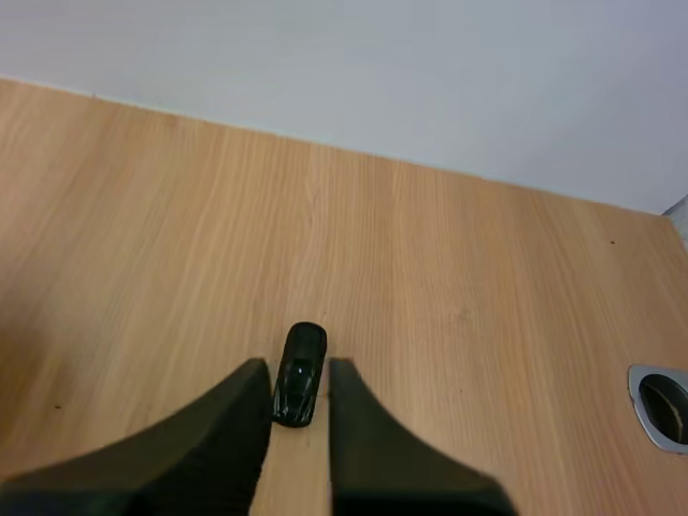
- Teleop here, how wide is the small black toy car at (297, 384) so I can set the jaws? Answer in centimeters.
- approx. 2.7 cm
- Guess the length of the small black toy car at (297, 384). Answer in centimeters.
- approx. 6.6 cm
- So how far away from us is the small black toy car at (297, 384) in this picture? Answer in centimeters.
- approx. 25.8 cm
